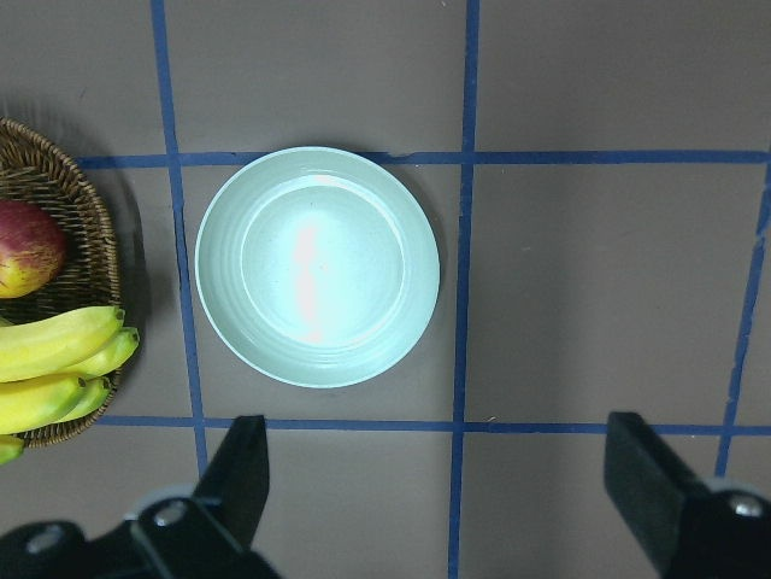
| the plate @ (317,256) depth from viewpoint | 46.7cm |
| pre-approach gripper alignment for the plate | Left: 8.3cm / up: 0.0cm |
